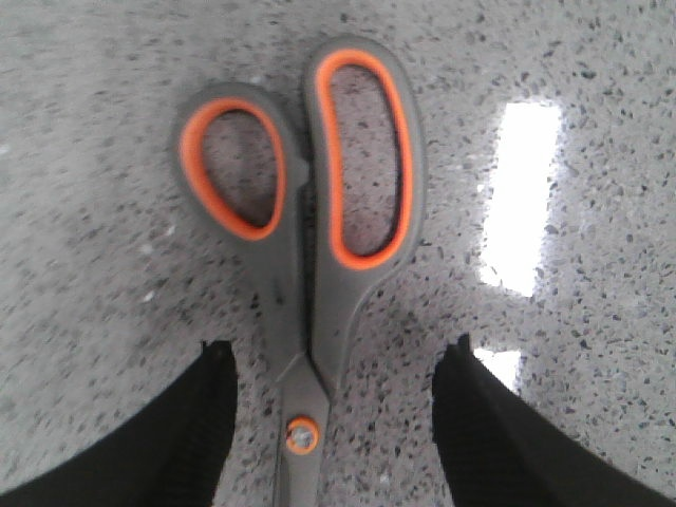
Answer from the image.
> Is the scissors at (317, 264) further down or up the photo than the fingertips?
up
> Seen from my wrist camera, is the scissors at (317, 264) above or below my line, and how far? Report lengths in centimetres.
up by 0.7 cm
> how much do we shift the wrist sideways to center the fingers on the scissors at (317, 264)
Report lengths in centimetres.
left by 0.5 cm
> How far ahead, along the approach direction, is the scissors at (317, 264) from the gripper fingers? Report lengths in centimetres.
4.8 cm
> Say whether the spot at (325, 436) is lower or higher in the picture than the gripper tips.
lower
